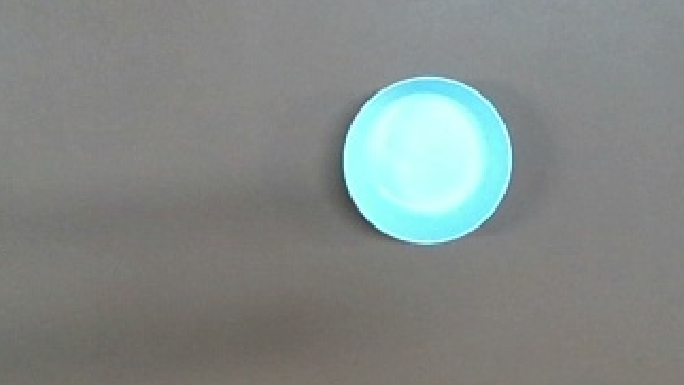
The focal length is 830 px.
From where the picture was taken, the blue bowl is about 613 mm away.
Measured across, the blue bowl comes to 121 mm.
